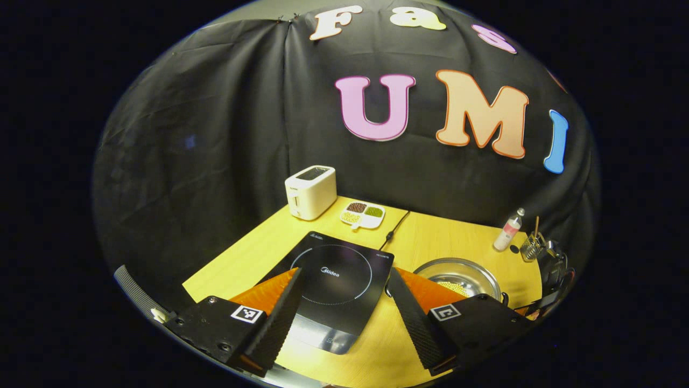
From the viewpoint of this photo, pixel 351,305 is 0.287 m away.
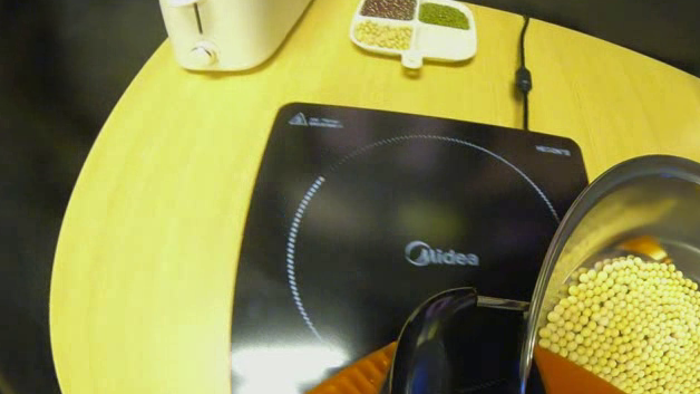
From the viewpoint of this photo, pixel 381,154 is 0.252 m away.
